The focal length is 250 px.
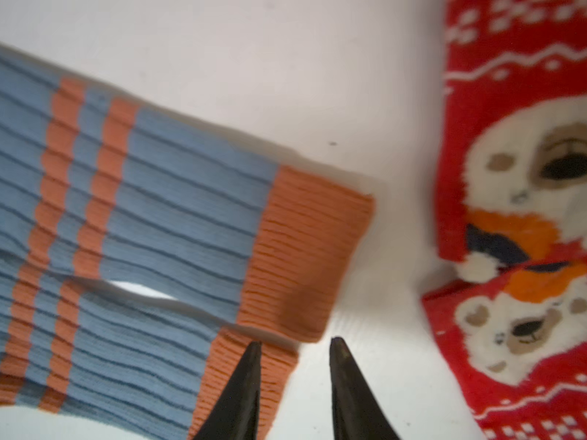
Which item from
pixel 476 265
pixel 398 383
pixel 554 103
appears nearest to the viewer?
pixel 554 103

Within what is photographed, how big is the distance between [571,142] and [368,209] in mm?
70

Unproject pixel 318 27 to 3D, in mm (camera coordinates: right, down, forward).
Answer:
(9, -67, 91)

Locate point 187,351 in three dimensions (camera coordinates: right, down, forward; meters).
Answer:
(-0.053, 0.062, 0.123)

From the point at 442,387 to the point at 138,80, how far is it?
0.656 feet

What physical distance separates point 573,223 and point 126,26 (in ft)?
0.591

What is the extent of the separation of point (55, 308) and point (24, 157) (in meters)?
0.064

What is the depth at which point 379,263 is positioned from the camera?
11.8cm

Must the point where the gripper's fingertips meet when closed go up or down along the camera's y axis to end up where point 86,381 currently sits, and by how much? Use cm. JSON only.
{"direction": "down", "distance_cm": 2.6}

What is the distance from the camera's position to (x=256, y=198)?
0.347ft

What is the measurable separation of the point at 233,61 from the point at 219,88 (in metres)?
0.010

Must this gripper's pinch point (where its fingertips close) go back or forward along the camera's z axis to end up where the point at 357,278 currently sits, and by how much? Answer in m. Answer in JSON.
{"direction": "forward", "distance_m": 0.024}

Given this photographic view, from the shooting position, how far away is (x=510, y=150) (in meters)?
0.089

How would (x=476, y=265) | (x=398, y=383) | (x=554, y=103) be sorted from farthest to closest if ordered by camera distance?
1. (x=398, y=383)
2. (x=476, y=265)
3. (x=554, y=103)

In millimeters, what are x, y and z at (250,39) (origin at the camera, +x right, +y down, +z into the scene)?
(-16, -63, 91)

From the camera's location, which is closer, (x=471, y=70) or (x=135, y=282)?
(x=471, y=70)

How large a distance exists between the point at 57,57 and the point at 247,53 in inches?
2.79

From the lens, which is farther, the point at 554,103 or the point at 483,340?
the point at 483,340

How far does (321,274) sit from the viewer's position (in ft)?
0.373

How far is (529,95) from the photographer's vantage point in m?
0.084

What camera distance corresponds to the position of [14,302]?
0.364 ft

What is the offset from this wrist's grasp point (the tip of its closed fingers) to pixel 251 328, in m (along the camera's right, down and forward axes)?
(-0.019, 0.000, 0.026)

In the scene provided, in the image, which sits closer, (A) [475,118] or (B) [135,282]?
(A) [475,118]

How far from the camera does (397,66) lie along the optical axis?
0.313ft

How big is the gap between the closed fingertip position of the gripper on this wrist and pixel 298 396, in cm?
5.5

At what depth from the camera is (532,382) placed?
122 millimetres

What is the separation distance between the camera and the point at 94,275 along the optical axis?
11.0 cm
